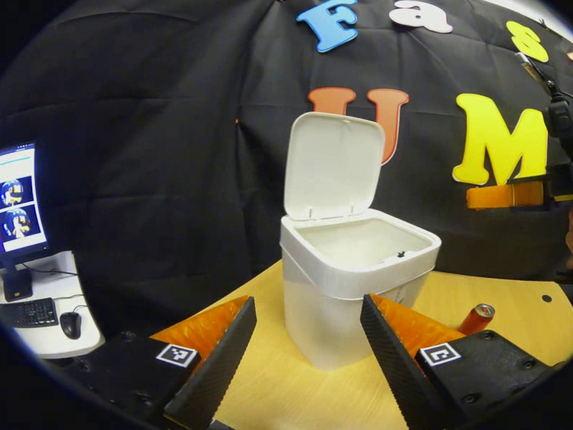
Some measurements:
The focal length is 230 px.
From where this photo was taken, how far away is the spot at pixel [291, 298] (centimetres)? 35.0 centimetres.
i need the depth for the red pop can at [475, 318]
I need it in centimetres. Depth: 29.0 centimetres.
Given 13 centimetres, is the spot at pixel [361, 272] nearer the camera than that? No
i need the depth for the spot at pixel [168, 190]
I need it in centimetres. 68.1 centimetres from the camera.
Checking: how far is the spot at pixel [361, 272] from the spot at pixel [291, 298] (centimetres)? About 17.8 centimetres apart.
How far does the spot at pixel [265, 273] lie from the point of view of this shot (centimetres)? Estimated at 65.4 centimetres.
